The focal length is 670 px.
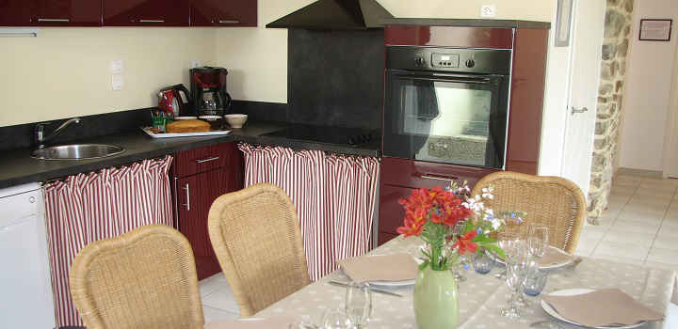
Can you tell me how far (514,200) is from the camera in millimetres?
2584

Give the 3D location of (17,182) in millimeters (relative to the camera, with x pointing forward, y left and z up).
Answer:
(2697, 1300, -74)

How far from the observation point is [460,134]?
332 centimetres

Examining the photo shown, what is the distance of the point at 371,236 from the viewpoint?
364cm

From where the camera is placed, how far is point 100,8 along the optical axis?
3.23 m

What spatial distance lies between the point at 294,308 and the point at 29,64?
2.27m

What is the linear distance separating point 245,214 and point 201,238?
166 centimetres

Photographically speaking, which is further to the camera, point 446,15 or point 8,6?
point 446,15

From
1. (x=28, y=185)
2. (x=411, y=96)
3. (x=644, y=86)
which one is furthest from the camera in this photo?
(x=644, y=86)

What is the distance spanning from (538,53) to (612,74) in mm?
2267

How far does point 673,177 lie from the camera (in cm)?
678

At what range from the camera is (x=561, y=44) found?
372 cm

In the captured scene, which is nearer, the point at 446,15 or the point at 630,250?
the point at 446,15

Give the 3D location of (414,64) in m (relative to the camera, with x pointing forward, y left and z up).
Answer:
(3.32, -0.38, 0.50)

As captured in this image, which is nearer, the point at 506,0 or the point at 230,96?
the point at 506,0

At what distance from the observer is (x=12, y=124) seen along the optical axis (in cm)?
329

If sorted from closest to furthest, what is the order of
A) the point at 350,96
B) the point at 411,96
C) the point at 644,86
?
the point at 411,96 → the point at 350,96 → the point at 644,86

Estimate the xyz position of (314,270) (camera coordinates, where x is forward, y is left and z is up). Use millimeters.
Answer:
(3832, 138, -609)

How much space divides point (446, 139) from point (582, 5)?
1.45 m

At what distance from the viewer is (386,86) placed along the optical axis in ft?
11.2

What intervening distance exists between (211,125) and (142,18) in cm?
79

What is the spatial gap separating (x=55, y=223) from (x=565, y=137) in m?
2.93

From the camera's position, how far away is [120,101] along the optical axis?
387 centimetres
